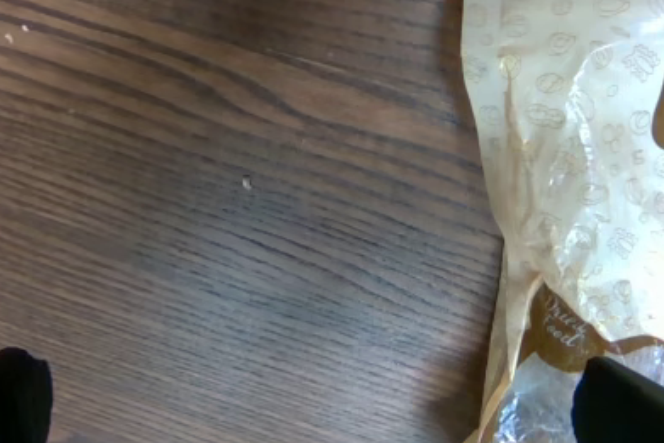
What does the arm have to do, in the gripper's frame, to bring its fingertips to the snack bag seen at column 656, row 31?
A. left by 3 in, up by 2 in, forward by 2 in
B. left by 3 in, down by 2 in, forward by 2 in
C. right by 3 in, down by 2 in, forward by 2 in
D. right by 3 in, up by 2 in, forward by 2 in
D. right by 3 in, up by 2 in, forward by 2 in
